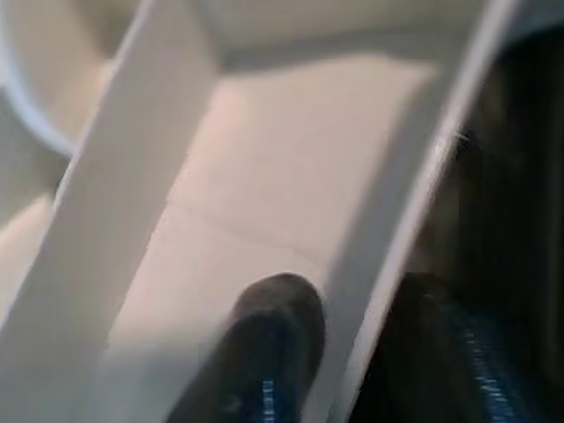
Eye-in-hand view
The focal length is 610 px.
[INFO] 3D distance between point (213, 284) and point (313, 163): 1.3in
[INFO] point (70, 397) camera range: 4.6in
[INFO] estimated depth of point (292, 284): 3.4in
[INFO] point (407, 52) depth estimate: 4.9in
